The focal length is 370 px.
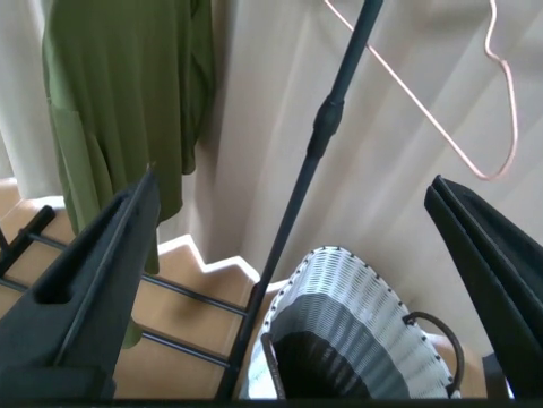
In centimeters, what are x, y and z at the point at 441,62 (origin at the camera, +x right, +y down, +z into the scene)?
(31.6, -26.1, 68.2)

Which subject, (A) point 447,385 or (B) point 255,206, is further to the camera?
(B) point 255,206

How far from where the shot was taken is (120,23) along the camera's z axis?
1.482ft

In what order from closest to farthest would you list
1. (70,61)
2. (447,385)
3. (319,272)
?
(70,61) → (447,385) → (319,272)

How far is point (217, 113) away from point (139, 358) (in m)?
0.66

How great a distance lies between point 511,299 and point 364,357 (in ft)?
2.69

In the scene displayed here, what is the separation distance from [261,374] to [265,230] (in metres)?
0.55

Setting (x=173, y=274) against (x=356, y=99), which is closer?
(x=356, y=99)

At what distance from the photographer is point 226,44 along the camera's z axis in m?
0.73

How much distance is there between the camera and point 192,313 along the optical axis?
1.07 metres

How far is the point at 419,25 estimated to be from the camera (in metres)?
0.64

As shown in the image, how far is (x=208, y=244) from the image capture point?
117.2 cm

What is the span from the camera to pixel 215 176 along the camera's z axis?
1010 mm

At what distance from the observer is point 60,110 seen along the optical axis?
1.424 ft

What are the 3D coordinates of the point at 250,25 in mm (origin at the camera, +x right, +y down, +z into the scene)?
(-39, -336, 693)

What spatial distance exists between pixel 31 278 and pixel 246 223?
0.63 metres

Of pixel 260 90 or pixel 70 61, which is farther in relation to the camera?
pixel 260 90

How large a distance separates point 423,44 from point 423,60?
3.0 centimetres

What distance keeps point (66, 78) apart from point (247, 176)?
60.0 cm

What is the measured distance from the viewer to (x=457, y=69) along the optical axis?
687mm

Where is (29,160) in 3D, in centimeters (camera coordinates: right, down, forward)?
(-66.5, -12.0, 100.1)

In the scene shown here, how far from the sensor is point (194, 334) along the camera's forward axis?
3.394 feet

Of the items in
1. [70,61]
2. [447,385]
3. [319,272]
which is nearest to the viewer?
[70,61]
